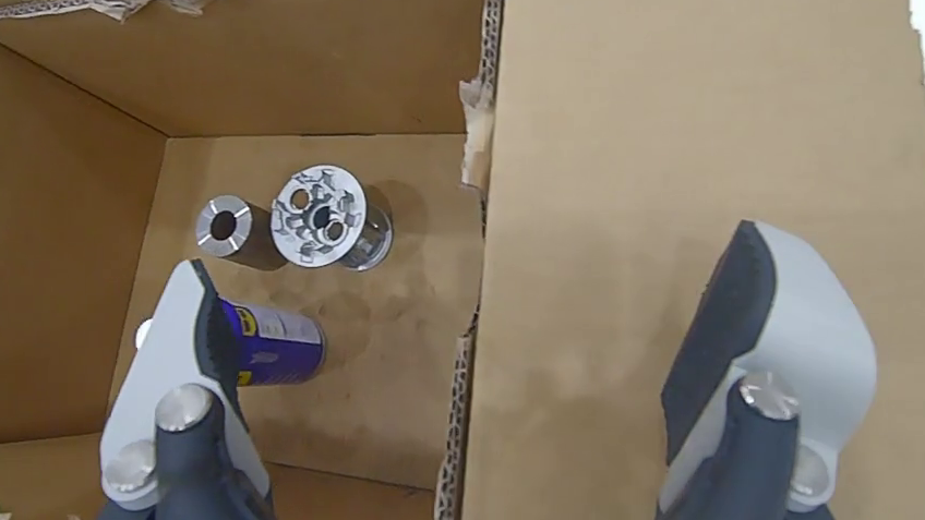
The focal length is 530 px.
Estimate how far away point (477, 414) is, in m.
0.15
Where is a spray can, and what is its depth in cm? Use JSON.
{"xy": [278, 346], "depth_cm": 27.6}
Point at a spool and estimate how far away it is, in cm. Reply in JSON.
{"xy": [326, 221], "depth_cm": 29.1}
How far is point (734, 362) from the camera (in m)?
0.08
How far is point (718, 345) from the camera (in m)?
0.09
